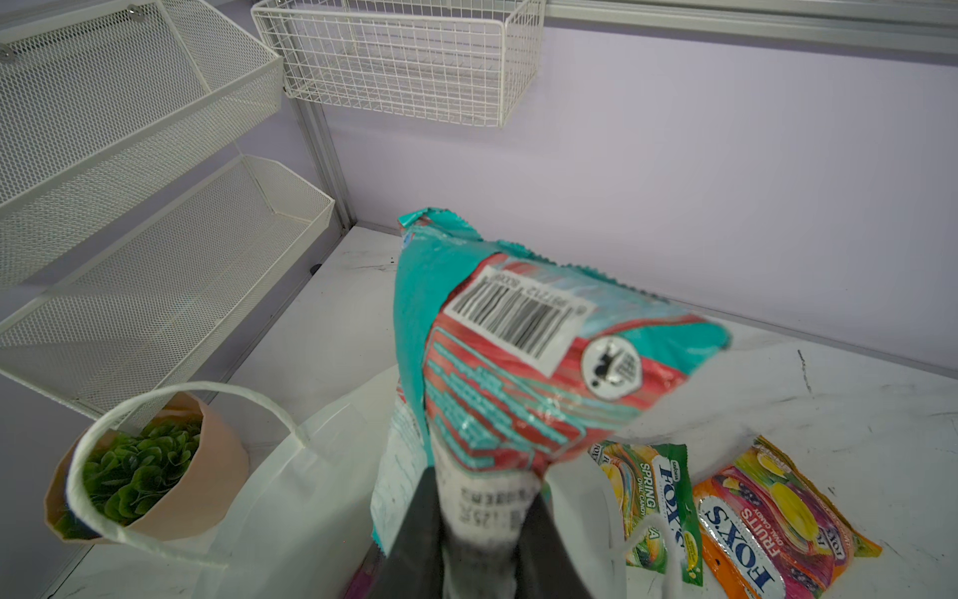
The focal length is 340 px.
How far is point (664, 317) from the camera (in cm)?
6.6
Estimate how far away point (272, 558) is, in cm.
21.3
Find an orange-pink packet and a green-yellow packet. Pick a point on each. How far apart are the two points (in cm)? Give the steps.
Orange-pink packet: pixel (766, 528), depth: about 37.2 cm
Green-yellow packet: pixel (658, 502), depth: about 38.4 cm
Gap across the image: about 11.5 cm
Depth gap = 38.4 - 37.2 = 1.2 cm
Total distance = sqrt(gap across the image^2 + depth gap^2) = sqrt(11.5^2 + 1.2^2) = 11.6 cm
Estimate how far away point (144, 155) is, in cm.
26.6
